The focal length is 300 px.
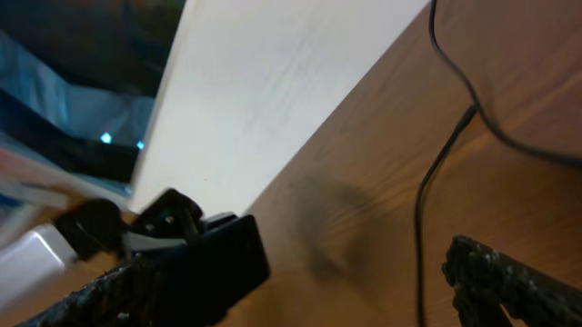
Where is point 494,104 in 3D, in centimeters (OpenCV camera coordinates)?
(19.3, -5.4, 27.3)

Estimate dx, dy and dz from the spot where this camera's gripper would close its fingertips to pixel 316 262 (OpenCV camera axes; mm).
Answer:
(41, 111, 332)

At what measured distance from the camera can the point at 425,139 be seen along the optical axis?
1.107 ft

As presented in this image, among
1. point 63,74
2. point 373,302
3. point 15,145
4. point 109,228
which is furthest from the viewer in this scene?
point 15,145

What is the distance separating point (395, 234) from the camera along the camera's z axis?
0.31 metres

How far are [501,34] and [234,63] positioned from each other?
1.542 ft

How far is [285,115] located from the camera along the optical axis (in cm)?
69.2

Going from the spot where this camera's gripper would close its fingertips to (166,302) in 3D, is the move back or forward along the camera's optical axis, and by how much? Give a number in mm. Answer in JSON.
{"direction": "forward", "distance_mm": 145}

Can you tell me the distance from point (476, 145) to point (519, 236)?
3.72 inches

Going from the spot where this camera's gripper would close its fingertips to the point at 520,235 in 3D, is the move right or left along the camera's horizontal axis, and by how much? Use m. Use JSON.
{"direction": "right", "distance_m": 0.164}

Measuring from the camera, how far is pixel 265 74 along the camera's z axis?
62.9 centimetres

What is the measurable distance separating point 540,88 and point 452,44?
0.519ft

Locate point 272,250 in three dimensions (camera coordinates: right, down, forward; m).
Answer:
(-0.031, 0.175, 0.588)

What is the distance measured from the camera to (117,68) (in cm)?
71.3

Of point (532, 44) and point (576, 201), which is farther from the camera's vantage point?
point (532, 44)

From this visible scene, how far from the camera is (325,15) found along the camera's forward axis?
1.731ft

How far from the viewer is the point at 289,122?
2.308 feet

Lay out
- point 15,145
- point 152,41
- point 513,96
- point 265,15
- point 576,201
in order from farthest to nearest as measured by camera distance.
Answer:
point 15,145
point 152,41
point 265,15
point 513,96
point 576,201

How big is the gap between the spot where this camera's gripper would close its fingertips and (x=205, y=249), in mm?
198

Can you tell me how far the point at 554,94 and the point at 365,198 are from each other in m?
0.22

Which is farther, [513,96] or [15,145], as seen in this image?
[15,145]

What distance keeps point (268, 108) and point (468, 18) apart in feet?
1.39

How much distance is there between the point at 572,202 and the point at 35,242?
488 mm

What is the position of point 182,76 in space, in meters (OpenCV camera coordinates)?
(-0.241, -0.196, 0.672)

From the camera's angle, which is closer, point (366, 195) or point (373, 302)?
point (373, 302)

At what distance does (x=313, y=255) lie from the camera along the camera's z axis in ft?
1.46

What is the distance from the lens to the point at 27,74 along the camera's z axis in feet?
2.57
